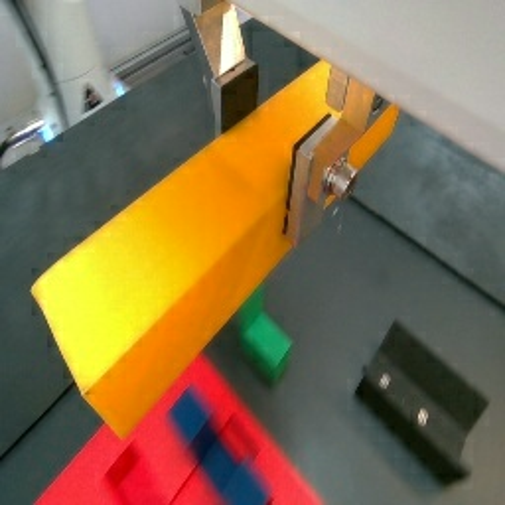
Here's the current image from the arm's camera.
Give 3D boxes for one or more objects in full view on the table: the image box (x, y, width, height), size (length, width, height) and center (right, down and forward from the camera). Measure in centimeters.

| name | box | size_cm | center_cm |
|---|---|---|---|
| green block | [241, 314, 51, 71] | [5.5, 3.8, 4.6] | [1.9, 9.8, 39.9] |
| black metal bracket | [355, 322, 132, 161] | [11.9, 9.0, 4.8] | [20.0, 13.1, 37.1] |

